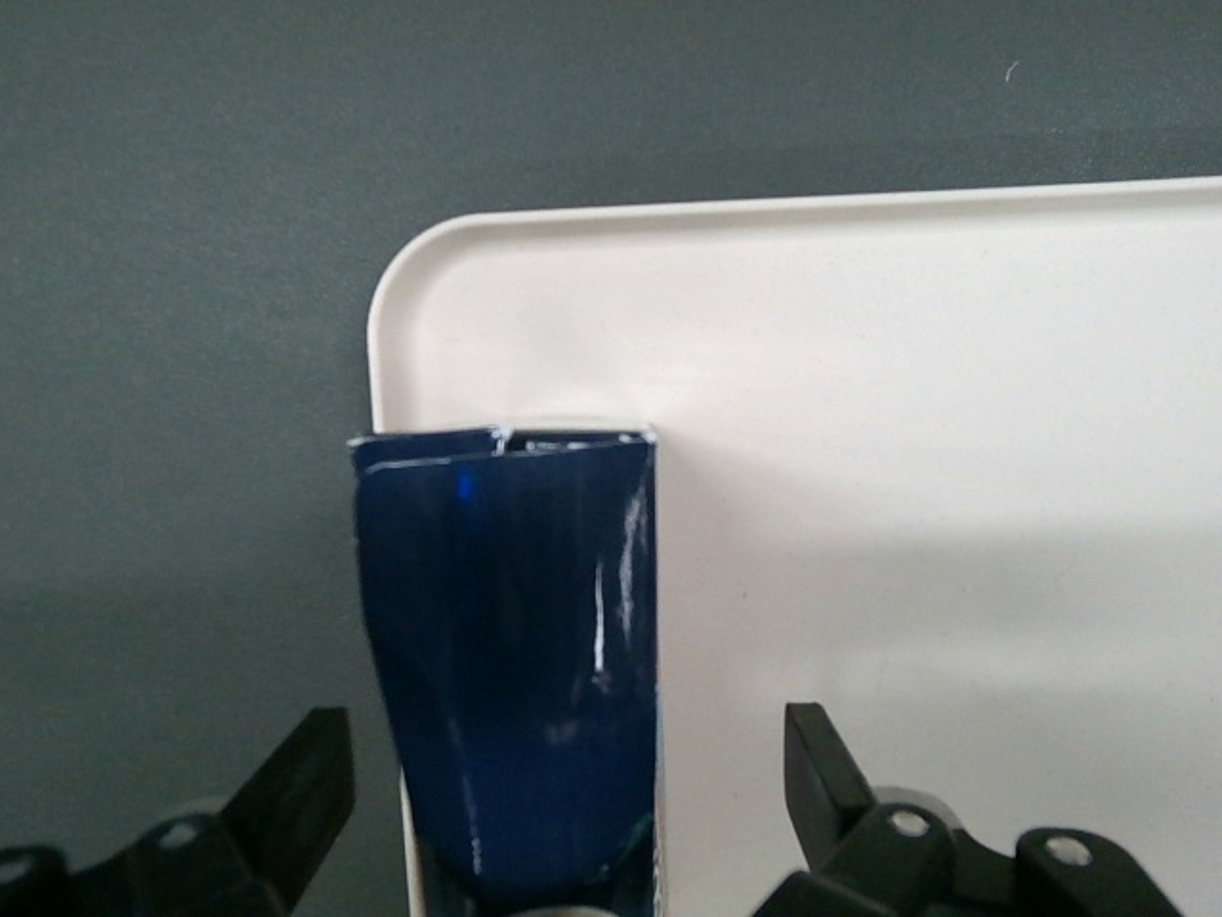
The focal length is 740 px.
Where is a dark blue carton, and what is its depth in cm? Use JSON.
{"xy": [506, 631], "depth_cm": 15.4}
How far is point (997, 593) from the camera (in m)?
0.187
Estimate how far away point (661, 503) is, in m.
0.186
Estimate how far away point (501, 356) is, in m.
0.182
